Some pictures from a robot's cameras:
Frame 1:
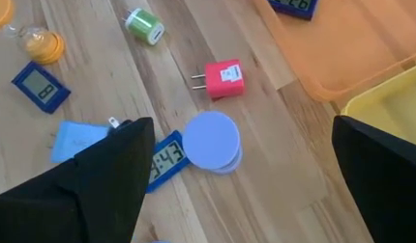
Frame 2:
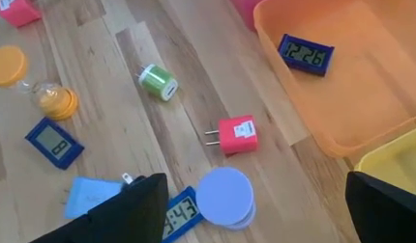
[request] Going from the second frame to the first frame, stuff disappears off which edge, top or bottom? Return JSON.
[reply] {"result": "top"}
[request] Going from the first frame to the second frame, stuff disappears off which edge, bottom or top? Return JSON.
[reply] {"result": "bottom"}
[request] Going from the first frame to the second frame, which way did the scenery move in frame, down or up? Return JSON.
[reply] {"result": "down"}
